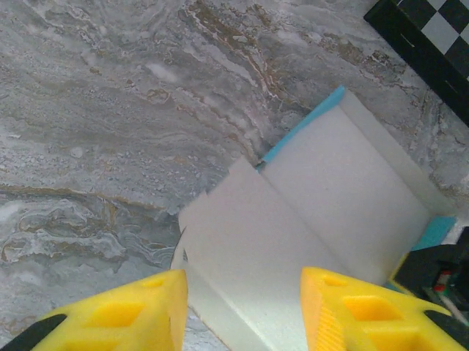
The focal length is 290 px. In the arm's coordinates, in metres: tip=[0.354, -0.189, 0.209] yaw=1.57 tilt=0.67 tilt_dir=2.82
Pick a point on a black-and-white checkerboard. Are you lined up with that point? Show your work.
Black-and-white checkerboard: at (442, 20)
Going straight down, the gripper lands at: (193, 248)
Error right in the image ≈ 0.282 m
Error up in the image ≈ 0.264 m
Image right, in the arm's axes = (cos(yaw), sin(yaw)) = (cos(1.57), sin(1.57)) = (0.001, 1.000)
Image up, in the arm's axes = (-sin(yaw), cos(yaw)) = (-1.000, 0.001)
Move = error right × image right + error up × image up = 0.282 × (0.001, 1.000) + 0.264 × (-1.000, 0.001) = (-0.264, 0.282) m
Target = tip + move = (0.354, -0.189) + (-0.264, 0.282) = (0.090, 0.093) m
Length of the move = √((-0.264)² + 0.282²) = 0.386 m
Lined up (within 0.02 m)? 0.386 ≥ 0.02, so no
